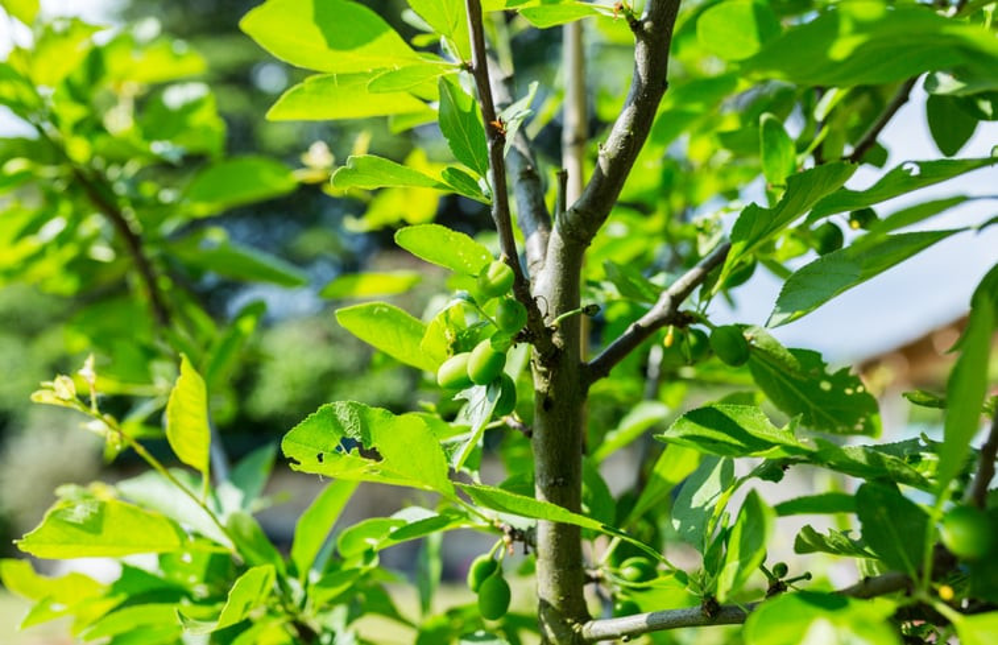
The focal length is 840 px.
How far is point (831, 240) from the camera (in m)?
0.534
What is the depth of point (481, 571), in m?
0.523
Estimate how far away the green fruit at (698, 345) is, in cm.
55.3
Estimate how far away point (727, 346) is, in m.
0.442
